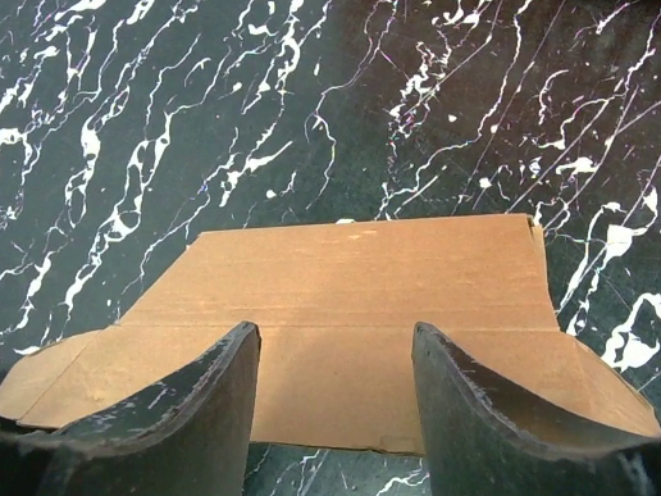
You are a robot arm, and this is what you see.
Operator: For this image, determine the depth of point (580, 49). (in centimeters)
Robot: ~31.0 centimeters.
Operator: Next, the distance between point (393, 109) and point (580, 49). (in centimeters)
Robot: ~12.0 centimeters.
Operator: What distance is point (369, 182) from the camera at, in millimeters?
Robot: ~320 millimeters.
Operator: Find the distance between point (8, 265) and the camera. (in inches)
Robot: ~14.7 inches.
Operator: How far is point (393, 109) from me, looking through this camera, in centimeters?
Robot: ~33.0 centimeters.
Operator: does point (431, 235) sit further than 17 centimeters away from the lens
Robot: Yes.
